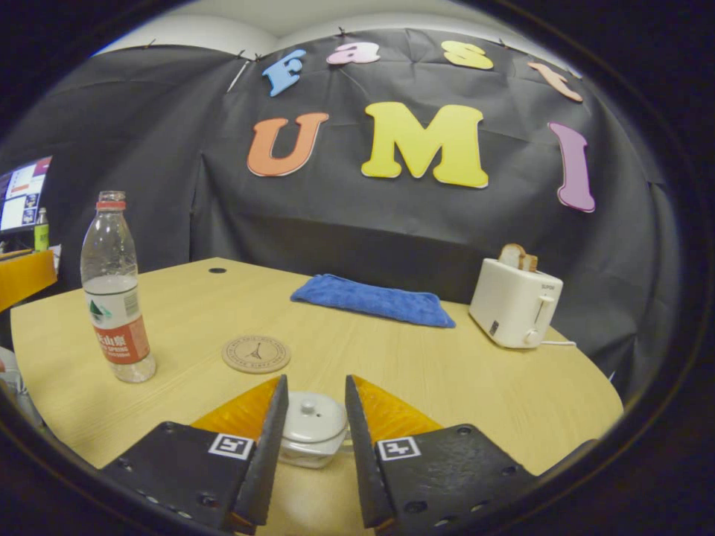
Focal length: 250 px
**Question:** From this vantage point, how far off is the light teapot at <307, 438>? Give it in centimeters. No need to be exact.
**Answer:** 10 cm.

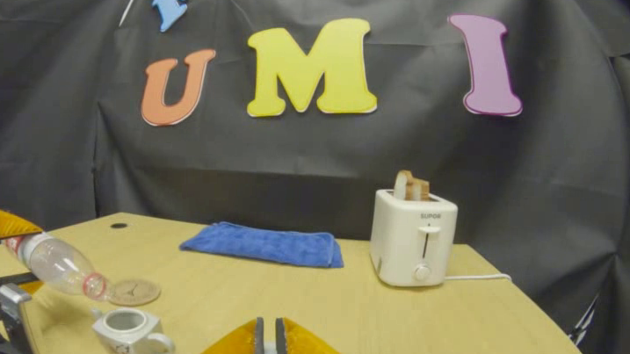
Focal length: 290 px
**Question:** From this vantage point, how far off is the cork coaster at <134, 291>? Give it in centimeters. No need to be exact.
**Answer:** 34 cm.

